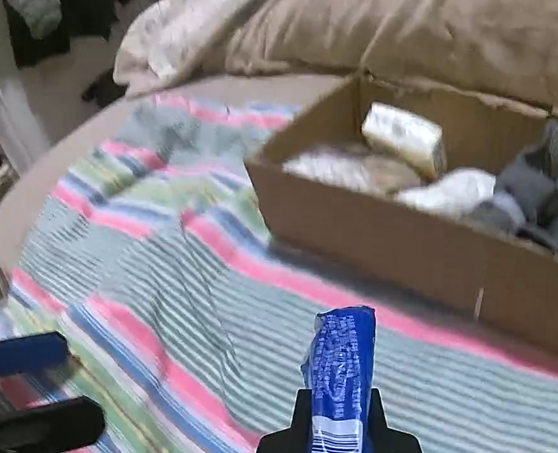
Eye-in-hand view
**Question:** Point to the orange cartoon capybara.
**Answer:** This photo doesn't show any orange cartoon capybara.

**Question:** At which pixel can you see the cardboard box, and how far away, in centimetres?
**Answer:** column 470, row 269, 15.9 cm

**Question:** At which pixel can you see the blue packet, and how far away, in centimetres?
**Answer:** column 343, row 441, 8.0 cm

